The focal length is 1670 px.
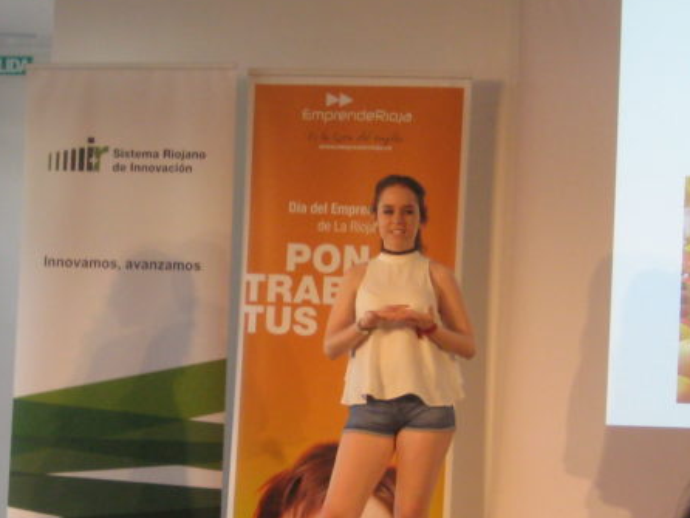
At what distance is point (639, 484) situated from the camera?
703 centimetres

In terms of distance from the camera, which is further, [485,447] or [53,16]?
[53,16]

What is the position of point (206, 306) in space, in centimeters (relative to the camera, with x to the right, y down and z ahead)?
(-60, 21, 721)

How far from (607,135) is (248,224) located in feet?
5.20

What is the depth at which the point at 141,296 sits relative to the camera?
23.8 feet

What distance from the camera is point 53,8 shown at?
870 cm

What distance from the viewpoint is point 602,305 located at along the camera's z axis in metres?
7.13

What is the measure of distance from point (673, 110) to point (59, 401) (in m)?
2.93

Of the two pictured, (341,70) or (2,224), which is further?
(2,224)

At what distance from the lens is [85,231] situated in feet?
24.1

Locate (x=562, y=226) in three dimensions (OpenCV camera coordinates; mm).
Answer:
(933, -139, 7199)

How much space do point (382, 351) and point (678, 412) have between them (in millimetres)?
1688

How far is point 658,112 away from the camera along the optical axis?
713 cm

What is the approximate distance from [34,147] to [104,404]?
119 centimetres

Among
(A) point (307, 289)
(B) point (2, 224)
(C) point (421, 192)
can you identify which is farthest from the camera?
(B) point (2, 224)

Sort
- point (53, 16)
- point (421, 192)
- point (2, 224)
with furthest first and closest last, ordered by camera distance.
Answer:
point (2, 224) → point (53, 16) → point (421, 192)

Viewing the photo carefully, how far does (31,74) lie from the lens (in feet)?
24.5

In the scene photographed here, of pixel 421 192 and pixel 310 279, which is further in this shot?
pixel 310 279

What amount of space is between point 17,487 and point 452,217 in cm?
224

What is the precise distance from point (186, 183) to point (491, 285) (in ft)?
4.57

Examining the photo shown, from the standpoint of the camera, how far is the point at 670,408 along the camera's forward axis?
700 centimetres

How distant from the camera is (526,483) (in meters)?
7.14

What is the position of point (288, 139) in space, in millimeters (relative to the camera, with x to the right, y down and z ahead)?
(-243, -511, 7205)
